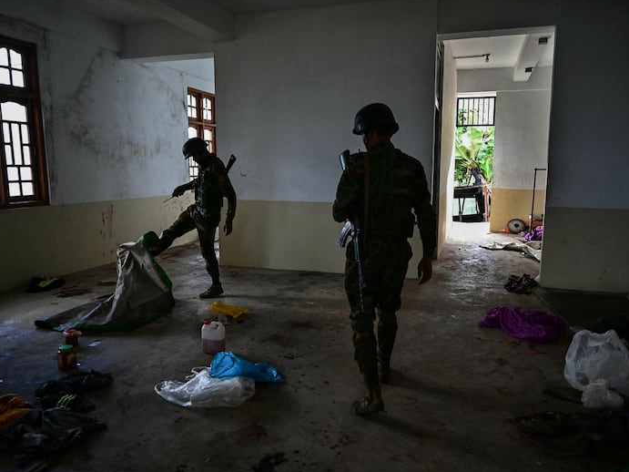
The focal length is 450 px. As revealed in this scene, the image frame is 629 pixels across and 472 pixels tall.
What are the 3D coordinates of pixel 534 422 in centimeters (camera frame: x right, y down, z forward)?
(110, 93, 224)

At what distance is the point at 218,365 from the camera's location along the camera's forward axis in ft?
9.10

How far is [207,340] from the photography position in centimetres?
322

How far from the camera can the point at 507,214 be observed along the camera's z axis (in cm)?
913

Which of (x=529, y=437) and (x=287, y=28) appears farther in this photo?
(x=287, y=28)

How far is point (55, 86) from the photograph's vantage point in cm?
544

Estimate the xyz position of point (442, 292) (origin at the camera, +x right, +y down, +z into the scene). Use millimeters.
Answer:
(1369, 606, 4808)

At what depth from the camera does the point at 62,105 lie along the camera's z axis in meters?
5.54

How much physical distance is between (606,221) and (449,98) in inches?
140

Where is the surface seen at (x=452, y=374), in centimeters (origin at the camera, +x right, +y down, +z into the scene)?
(89, 89, 290)

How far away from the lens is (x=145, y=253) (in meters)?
4.03

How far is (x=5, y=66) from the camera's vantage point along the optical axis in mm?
4900

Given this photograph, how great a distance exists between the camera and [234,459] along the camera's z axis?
2.07 meters

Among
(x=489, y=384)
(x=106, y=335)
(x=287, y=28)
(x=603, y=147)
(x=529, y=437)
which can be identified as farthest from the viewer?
(x=287, y=28)

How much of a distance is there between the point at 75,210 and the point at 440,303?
181 inches

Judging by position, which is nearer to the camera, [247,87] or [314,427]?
[314,427]

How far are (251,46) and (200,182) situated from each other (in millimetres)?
2323

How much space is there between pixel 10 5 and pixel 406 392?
215 inches

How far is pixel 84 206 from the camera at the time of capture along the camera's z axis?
592 centimetres

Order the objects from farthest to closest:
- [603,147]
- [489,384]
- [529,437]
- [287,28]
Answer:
[287,28] > [603,147] > [489,384] > [529,437]

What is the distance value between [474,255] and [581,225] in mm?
2072

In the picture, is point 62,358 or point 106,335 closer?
point 62,358

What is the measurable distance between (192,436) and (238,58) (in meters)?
4.89
